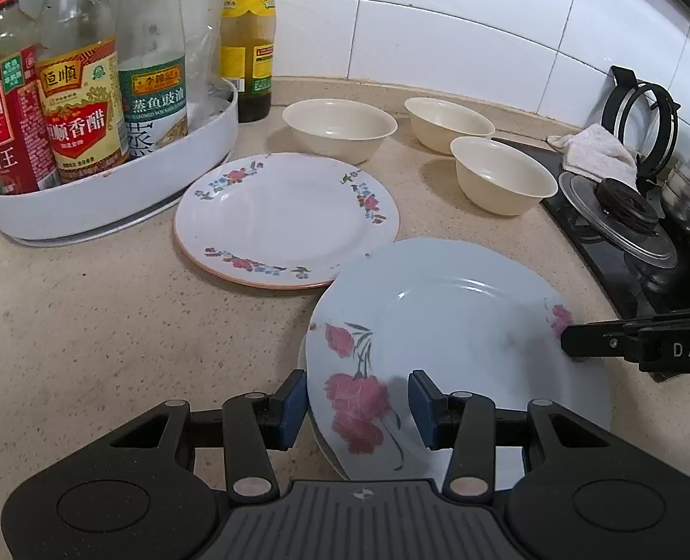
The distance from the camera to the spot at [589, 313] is 10.1 in.
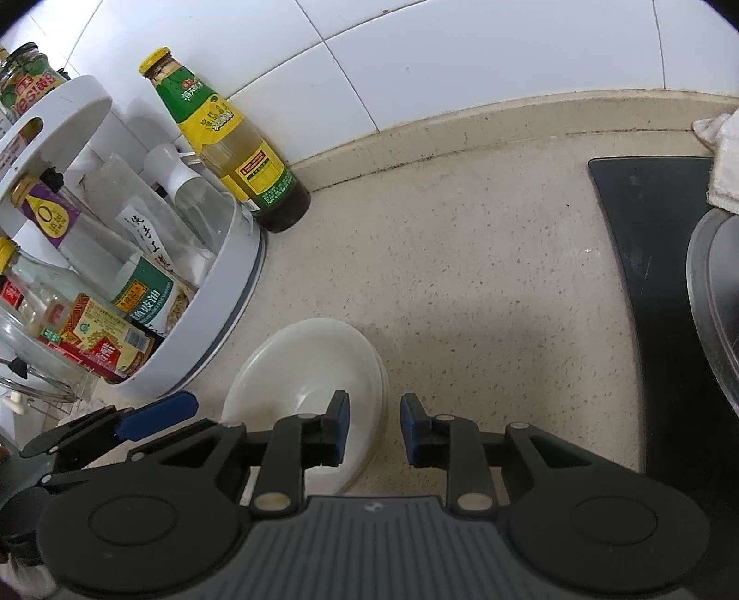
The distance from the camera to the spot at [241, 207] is 14.5 in.
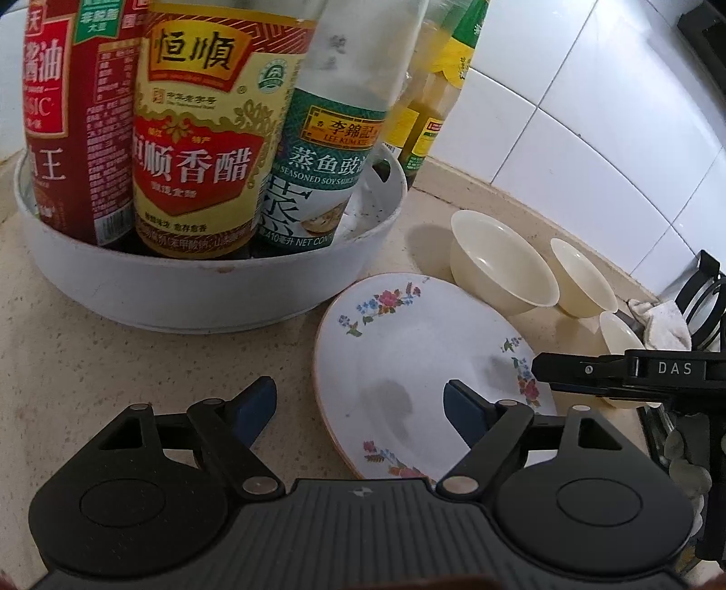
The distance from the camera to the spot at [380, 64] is 4.9 in.
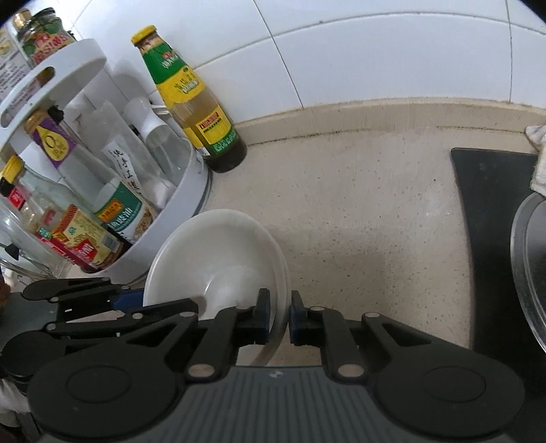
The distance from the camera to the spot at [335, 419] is 1.5 in.
